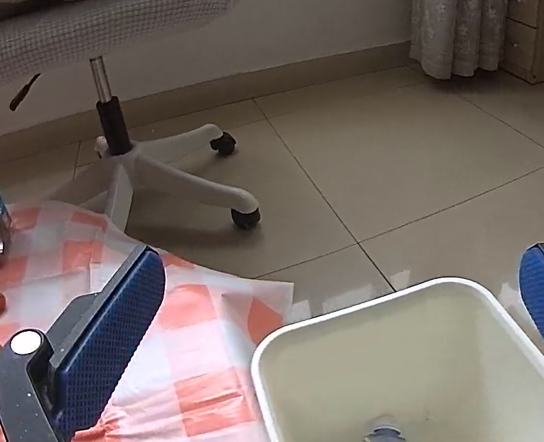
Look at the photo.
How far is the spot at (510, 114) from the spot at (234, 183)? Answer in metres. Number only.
0.826
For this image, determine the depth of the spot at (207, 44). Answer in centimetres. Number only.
128.4
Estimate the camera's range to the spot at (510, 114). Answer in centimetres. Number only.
113.5
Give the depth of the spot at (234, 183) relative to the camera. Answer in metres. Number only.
1.041
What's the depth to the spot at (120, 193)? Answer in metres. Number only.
0.852
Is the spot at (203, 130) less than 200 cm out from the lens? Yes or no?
Yes.
